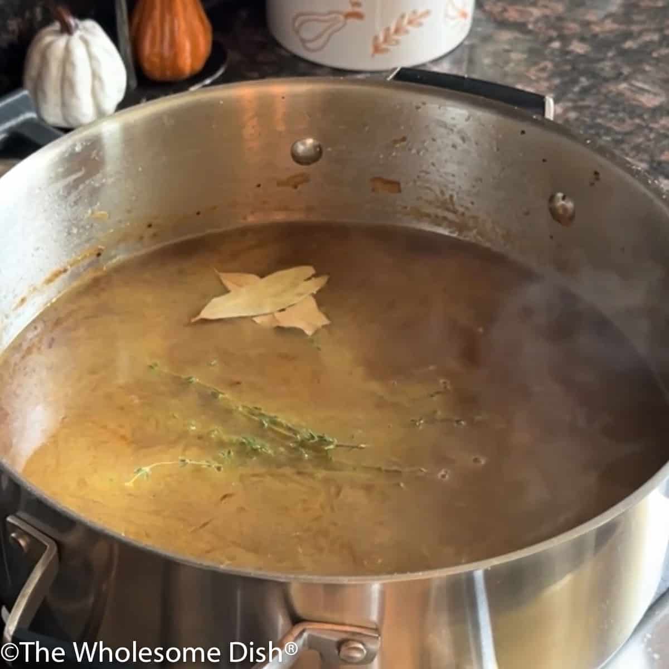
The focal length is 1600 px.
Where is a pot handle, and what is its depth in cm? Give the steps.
Location: (479, 89)
Endpoints: (394, 70), (554, 106)
Apparent span = sqrt((554 - 394)^2 + (106 - 70)^2) = 164 px
Real span: about 9.1 cm
Depth = focal length * real span / apparent span = 1600 * 9.1 / 164 = 88.8 cm
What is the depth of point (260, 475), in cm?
79.3
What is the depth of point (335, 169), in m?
0.934
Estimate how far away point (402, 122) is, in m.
0.900
